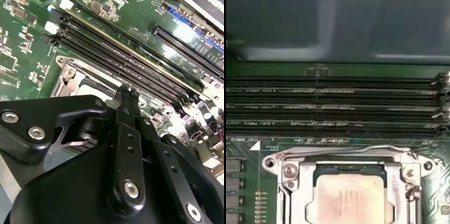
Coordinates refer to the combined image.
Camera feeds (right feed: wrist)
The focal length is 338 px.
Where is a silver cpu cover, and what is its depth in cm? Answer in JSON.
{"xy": [293, 211], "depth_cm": 19.3}
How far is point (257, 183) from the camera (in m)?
0.200
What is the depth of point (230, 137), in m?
0.203
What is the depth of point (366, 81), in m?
0.204
